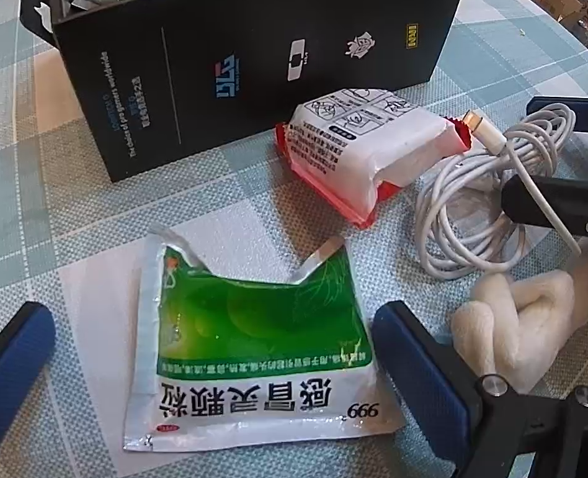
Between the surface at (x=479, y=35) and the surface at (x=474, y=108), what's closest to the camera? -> the surface at (x=474, y=108)
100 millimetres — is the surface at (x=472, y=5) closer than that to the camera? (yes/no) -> no
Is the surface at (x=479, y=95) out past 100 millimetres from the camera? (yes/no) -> yes
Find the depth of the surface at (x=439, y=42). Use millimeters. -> about 170 millimetres
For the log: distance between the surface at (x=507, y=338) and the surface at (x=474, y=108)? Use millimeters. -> about 141 millimetres
